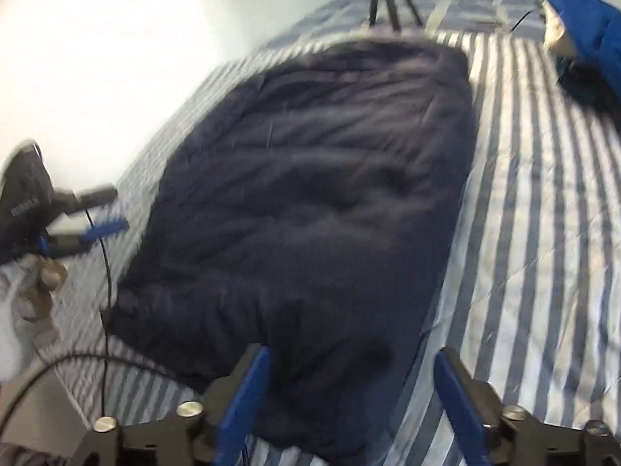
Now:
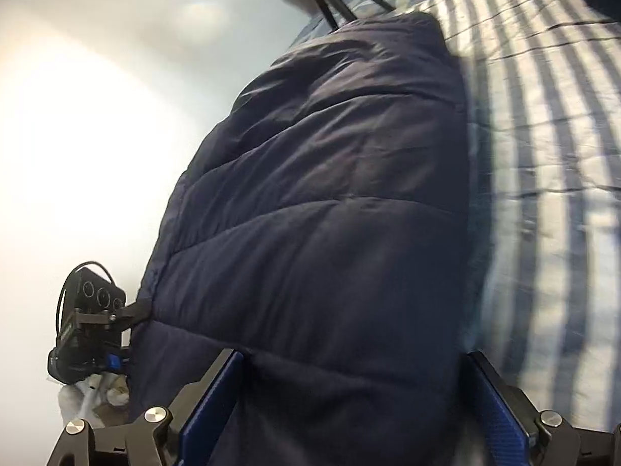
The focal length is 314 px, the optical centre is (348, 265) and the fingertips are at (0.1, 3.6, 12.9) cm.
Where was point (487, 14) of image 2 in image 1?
[497, 65]
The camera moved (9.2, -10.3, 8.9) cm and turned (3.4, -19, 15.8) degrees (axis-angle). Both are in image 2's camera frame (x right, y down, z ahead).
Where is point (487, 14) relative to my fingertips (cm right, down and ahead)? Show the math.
Same point in image 1: (497, 65)
Lens distortion: too large to triangulate
Estimated depth: about 17.1 cm
Right of the camera: about 11.1 cm
Down from the camera: about -20.0 cm
Offset = (right, down, depth) - fingertips = (11.1, -20.0, 17.1) - (0.1, 3.6, 12.9) = (11.0, -23.6, 4.2) cm
Between the fingers? no
